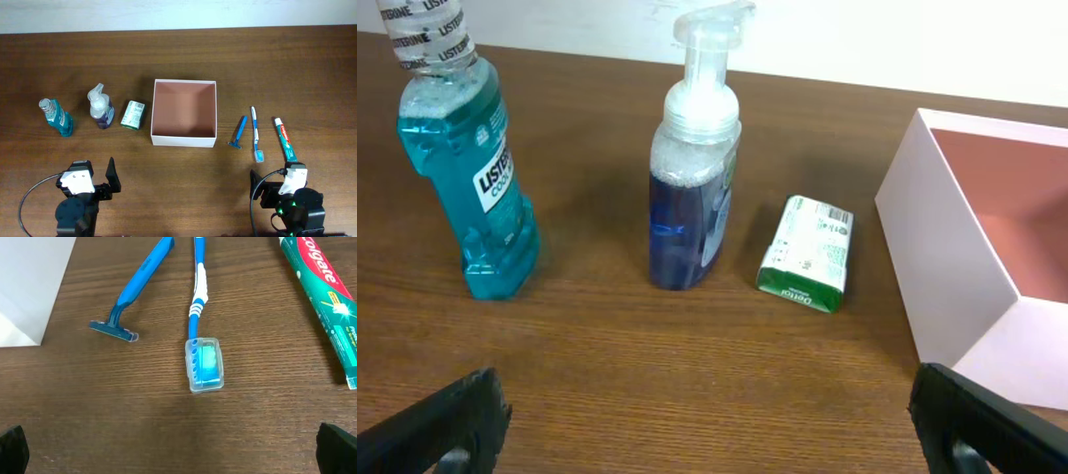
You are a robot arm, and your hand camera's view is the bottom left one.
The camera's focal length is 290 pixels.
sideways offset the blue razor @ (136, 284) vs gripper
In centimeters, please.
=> 2.4 cm to the left.
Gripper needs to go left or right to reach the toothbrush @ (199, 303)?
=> Right.
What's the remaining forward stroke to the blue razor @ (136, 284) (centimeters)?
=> 16.2 cm.
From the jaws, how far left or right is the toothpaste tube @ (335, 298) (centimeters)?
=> 11.1 cm to the right.
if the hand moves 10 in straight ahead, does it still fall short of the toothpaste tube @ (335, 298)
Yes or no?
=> No.
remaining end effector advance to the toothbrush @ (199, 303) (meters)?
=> 0.138 m.
